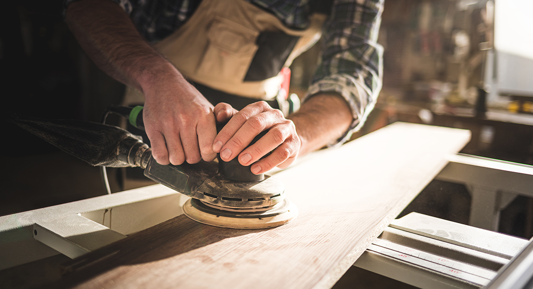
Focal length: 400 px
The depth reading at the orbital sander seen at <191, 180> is 0.541 m.
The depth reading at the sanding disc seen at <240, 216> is 0.530 m.
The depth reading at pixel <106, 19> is 0.721 m.
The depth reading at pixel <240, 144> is 0.518 m.
